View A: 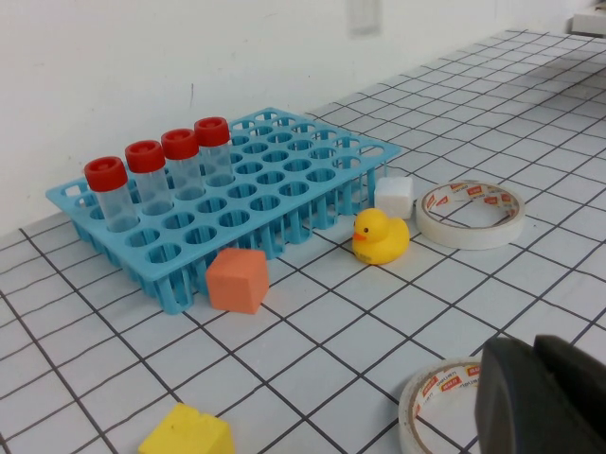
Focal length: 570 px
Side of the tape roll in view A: right.
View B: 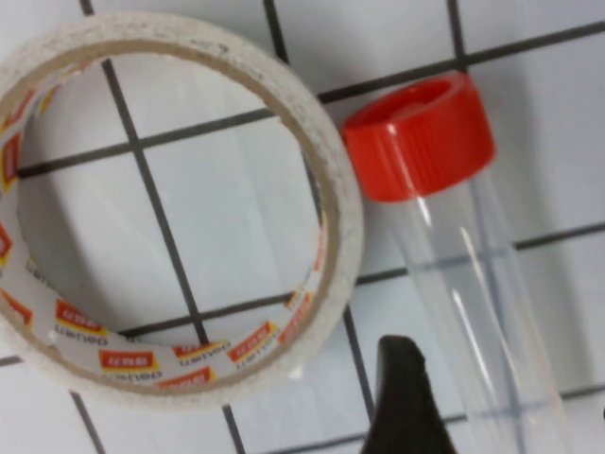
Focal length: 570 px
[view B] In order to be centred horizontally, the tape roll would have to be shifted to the right.
